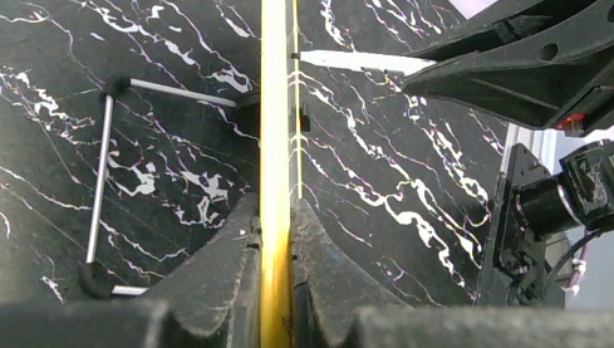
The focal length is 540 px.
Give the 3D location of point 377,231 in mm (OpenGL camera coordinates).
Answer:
(62, -51, -490)

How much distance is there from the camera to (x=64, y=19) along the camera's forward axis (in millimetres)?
378

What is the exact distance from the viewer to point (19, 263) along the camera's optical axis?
0.30 metres

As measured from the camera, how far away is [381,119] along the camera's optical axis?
0.56 meters

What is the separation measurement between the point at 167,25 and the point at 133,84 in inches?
2.77

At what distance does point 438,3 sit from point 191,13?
1.328 feet

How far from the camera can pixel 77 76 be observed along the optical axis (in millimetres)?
368

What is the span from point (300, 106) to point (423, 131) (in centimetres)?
16.8

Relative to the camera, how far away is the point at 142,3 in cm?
42.6

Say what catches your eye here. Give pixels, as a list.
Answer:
- thin wire stand [103, 176]

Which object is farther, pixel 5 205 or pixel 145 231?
pixel 145 231

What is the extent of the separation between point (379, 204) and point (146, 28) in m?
0.26

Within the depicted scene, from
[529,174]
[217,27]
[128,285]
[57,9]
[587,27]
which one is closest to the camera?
[587,27]

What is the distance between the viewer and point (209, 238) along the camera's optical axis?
1.262 feet

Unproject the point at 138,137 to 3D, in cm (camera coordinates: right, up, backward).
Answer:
(-11.9, 2.6, -37.9)

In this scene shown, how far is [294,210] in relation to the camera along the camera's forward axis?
0.414 ft

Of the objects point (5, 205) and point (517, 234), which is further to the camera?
point (517, 234)

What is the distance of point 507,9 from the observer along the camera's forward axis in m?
0.27
